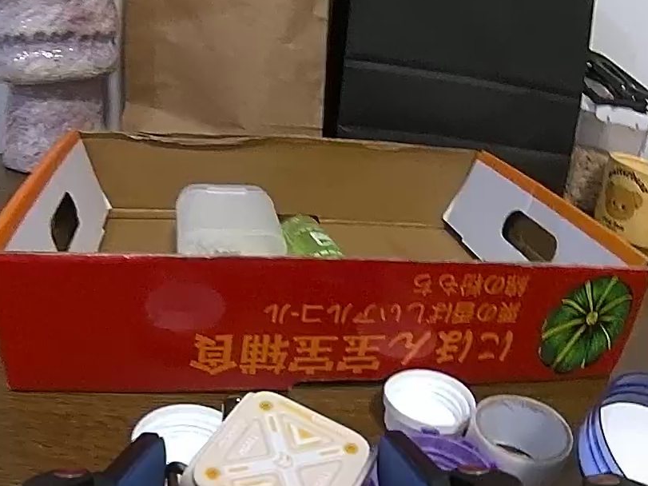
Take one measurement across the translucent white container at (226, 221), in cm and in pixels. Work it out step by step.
True size ≈ 6.4 cm
Edges: (176, 220), (278, 220)
Size in the image = 278 - 176 = 102 px
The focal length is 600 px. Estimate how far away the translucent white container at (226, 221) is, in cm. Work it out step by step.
Depth = focal length × true size / size in the image = 600 × 6.4 / 102 = 37.6 cm
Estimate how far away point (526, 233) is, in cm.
39.2
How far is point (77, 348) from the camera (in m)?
0.249
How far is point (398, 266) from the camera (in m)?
0.248
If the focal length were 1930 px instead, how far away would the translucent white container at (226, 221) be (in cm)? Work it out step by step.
Depth = focal length × true size / size in the image = 1930 × 6.4 / 102 = 121.1 cm
